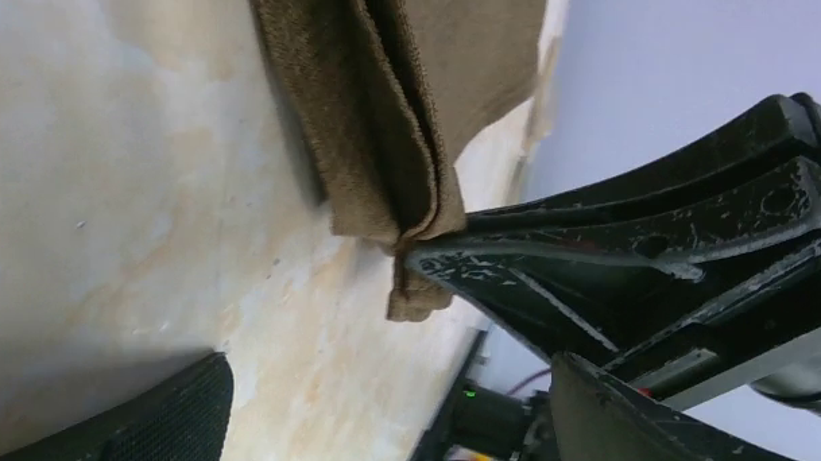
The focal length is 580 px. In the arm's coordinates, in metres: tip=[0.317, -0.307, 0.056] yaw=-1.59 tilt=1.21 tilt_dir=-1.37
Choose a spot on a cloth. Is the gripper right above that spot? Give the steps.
Cloth: at (401, 45)
Where the gripper would land: (249, 328)
Error right in the image: about 0.041 m
Error up in the image: about 0.067 m
Image right, in the arm's axes = (cos(yaw), sin(yaw)) = (cos(-1.59), sin(-1.59)) = (-0.019, -1.000)
Image up, in the arm's axes = (-sin(yaw), cos(yaw)) = (1.000, -0.019)
Move = error right * image right + error up * image up = 0.041 * (-0.019, -1.000) + 0.067 * (1.000, -0.019) = (0.066, -0.042) m
New position = tip + move = (0.317, -0.307) + (0.066, -0.042) = (0.383, -0.349) m
Length of the move = sqrt(0.066^2 + (-0.042)^2) = 0.078 m
Lined up (within 0.02 m)? 0.078 >= 0.02, so no
